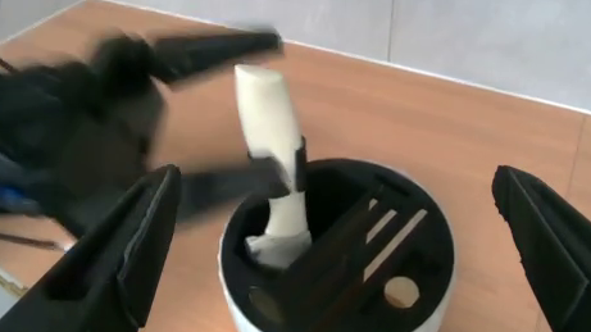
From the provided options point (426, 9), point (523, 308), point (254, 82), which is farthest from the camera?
point (426, 9)

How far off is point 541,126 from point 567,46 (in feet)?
0.355

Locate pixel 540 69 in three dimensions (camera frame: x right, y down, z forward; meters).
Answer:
(0.334, -0.131, 0.566)

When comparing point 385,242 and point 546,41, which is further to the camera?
point 546,41

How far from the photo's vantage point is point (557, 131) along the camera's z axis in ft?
1.855

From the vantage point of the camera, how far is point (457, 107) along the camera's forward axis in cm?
64.3

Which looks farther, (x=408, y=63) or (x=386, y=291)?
(x=408, y=63)

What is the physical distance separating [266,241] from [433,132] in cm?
43.0

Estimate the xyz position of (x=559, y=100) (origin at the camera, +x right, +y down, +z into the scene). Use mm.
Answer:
(372, -92, 581)

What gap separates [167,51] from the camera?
0.258m

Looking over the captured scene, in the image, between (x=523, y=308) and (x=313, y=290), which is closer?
(x=313, y=290)

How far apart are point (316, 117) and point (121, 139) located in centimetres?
45.7

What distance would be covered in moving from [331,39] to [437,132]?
0.809 feet

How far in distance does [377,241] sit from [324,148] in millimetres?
381

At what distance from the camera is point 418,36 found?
0.636 metres

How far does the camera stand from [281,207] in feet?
0.855

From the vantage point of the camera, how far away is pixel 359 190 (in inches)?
10.91

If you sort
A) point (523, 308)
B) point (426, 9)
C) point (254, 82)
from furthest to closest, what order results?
1. point (426, 9)
2. point (523, 308)
3. point (254, 82)

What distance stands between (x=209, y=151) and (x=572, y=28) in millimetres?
513

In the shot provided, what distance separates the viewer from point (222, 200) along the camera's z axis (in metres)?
0.215

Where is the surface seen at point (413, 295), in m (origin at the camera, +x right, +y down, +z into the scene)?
(0.067, 0.073, 0.232)

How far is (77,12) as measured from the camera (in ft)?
3.284

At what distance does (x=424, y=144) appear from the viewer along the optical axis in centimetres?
61.2
